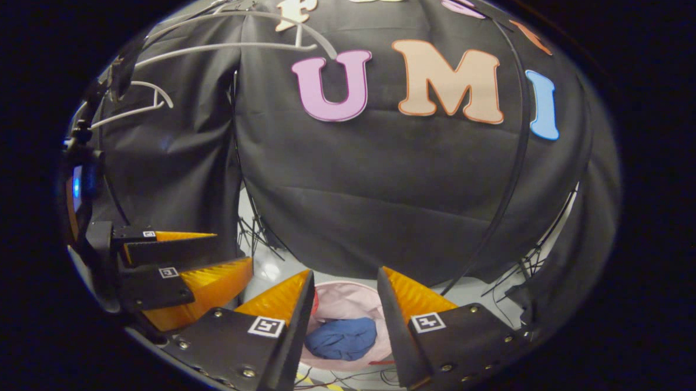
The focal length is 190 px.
Measured from the camera, the farther of the point at (359, 222) and the point at (281, 94) is the point at (359, 222).
Of the two, the point at (253, 78) and the point at (261, 186), the one nearest the camera is the point at (253, 78).
The z-distance from the camera to the point at (322, 96) is 586 mm.
